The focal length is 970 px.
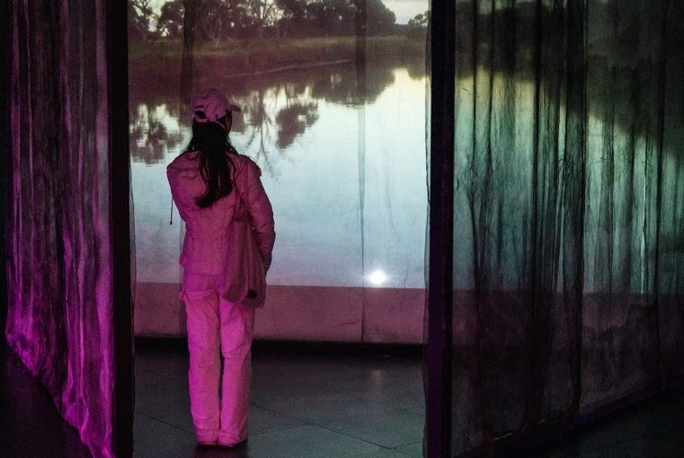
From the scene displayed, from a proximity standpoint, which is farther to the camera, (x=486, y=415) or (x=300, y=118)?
(x=300, y=118)

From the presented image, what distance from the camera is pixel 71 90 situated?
4.53 meters

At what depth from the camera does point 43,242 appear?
17.7ft

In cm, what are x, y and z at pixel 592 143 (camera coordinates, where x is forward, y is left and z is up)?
(464, -120, 41)

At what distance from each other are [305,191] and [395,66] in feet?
3.19

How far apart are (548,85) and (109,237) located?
6.54 feet

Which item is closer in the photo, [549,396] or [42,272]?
[549,396]

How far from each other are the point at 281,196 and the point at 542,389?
8.03ft

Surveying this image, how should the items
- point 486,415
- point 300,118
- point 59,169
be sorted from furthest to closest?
point 300,118 > point 59,169 > point 486,415

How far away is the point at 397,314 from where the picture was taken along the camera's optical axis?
6.25 m

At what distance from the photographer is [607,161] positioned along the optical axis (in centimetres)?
477

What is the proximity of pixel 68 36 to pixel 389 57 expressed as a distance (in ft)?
7.28

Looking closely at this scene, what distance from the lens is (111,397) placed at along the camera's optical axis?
3.98 m

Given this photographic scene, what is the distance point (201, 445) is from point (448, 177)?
172 centimetres

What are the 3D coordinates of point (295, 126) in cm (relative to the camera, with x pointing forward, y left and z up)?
(616, 30, 66)

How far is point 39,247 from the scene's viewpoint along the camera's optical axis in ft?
18.1

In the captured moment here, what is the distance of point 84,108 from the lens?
4.29 meters

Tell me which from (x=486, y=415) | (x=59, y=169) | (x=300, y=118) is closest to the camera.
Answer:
(x=486, y=415)

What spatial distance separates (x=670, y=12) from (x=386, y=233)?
2102 millimetres

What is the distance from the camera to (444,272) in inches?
142

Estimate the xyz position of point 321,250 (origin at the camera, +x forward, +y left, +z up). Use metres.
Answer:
(6.22, 0.13, -0.14)

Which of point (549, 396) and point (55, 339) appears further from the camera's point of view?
point (55, 339)

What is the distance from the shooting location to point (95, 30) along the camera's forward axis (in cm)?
403
